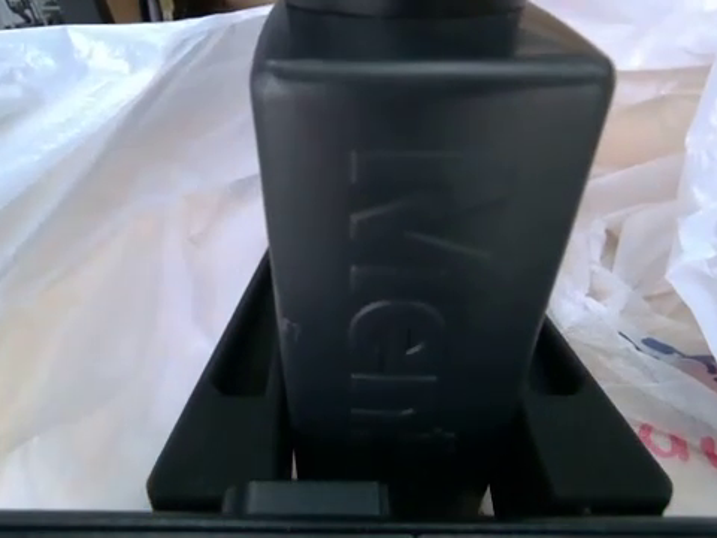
Question: Nearer to camera: the point at 263,416, or the point at 535,59?
Answer: point at 535,59

Question: Along the viewing direction, how far away is the point at 208,447? Measure in cm. A rough figure will do. Leave out the unit.
Answer: 7

Question: In this picture, how far from the camera is the point at 560,405? Measure in cm. A rough figure will do. Leave out the unit.
Answer: 8

Question: Is the point at 493,195 nearer than 2.3 cm to the camera or not? Return a boolean.
Answer: False

Question: Check: the point at 193,443 nearer than 4 cm to camera? Return a boolean.
Answer: False

Question: Find the depth of the point at 221,404. Measure in cm. A rough figure will do. Leave out the unit.
Answer: 7

Question: Estimate, in the real 3D scene, the distance from the point at 493,195 to the point at 263,416. Measure in cm. A rough figure will do. Leave out the unit.
Answer: 5

